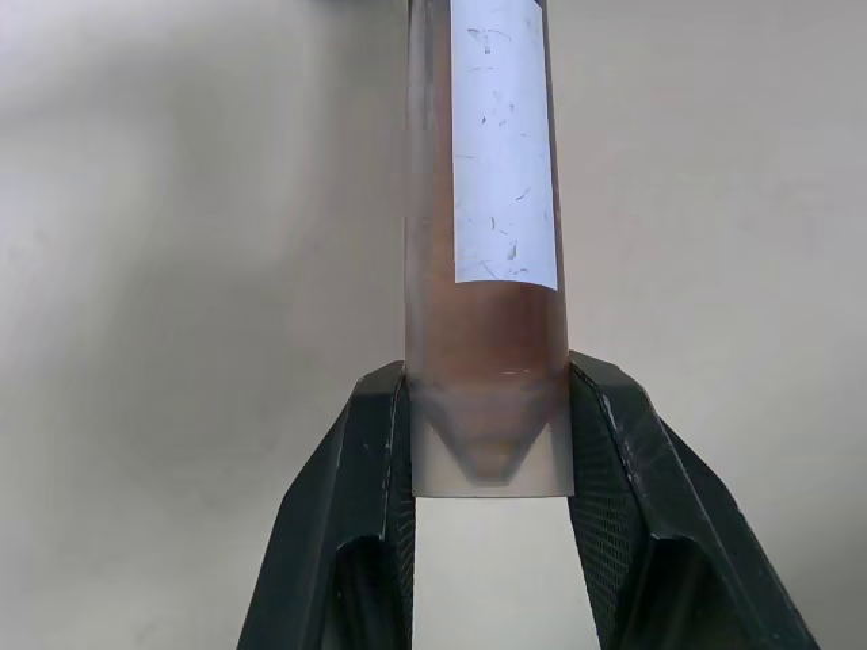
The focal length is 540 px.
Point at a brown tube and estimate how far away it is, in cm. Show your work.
Pixel: (485, 298)
Edge pixels: (405, 251), (559, 245)
Size in the image = sqrt((559 - 405)**2 + (251 - 245)**2) = 154 px
True size ~ 2.4 cm
Depth = focal length * true size / size in the image = 540 * 2.4 / 154 = 8.4 cm
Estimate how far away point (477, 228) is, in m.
0.080
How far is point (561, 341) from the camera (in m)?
0.084
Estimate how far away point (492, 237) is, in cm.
7.9
